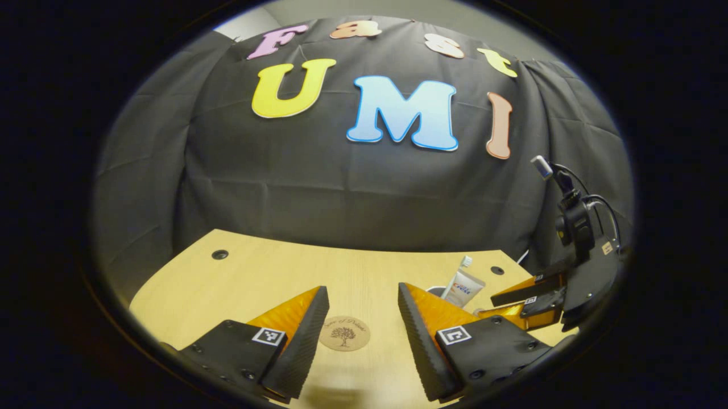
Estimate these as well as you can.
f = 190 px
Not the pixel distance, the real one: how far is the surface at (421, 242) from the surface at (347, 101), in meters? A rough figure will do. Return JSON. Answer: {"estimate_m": 0.70}
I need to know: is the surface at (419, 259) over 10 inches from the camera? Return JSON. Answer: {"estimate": true}
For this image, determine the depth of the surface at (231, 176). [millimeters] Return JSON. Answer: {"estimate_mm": 609}
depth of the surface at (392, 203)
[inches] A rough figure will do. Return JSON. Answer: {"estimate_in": 26}
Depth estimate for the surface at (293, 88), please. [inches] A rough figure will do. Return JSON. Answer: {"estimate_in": 21}
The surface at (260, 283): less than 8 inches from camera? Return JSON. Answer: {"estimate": false}
